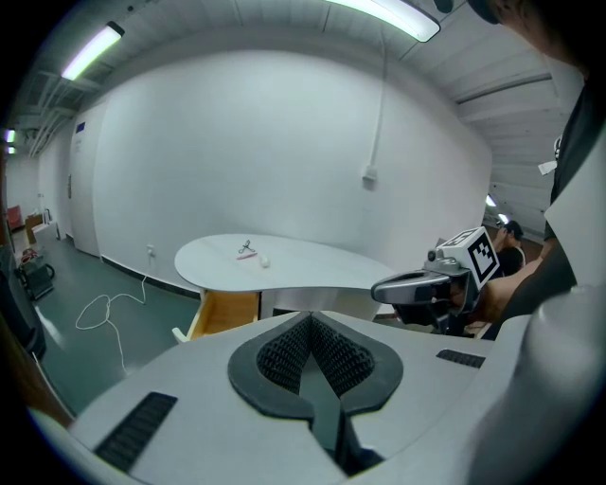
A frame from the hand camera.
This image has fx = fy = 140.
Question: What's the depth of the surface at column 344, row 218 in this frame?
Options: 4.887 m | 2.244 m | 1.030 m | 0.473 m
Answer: 1.030 m

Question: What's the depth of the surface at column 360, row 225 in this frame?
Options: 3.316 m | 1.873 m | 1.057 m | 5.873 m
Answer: 1.057 m

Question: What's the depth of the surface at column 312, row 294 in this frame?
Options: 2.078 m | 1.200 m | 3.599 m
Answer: 1.200 m

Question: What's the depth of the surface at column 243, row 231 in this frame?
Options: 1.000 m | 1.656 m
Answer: 1.000 m

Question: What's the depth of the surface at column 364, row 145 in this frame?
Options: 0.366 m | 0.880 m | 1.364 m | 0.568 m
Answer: 0.880 m

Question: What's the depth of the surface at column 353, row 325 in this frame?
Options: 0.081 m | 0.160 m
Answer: 0.081 m

